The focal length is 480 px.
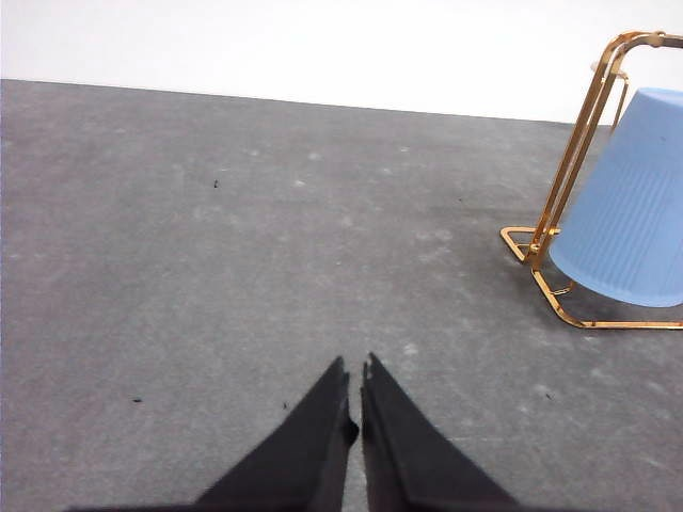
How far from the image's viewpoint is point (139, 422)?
231 millimetres

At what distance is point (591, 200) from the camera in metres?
0.290

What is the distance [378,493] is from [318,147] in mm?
498

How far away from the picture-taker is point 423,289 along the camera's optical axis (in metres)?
0.346

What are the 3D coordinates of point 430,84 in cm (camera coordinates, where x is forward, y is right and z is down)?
(69.8, 10.8, -24.5)

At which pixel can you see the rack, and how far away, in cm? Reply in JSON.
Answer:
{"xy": [582, 139], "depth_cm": 32.1}

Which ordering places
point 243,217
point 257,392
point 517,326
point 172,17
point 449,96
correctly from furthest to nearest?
point 449,96, point 172,17, point 243,217, point 517,326, point 257,392

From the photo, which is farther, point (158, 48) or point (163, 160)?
point (158, 48)

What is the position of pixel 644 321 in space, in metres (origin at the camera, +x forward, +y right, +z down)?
(0.343, 0.203, 0.047)

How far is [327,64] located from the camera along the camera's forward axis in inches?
26.47

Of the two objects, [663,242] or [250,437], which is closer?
[250,437]

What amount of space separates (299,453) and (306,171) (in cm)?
43.4

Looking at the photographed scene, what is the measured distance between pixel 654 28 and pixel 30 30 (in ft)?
2.743

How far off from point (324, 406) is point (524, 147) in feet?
1.978

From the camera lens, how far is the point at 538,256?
37.2cm

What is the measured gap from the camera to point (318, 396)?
0.335ft

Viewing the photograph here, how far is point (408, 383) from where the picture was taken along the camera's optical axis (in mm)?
271

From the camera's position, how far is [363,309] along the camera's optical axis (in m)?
0.320
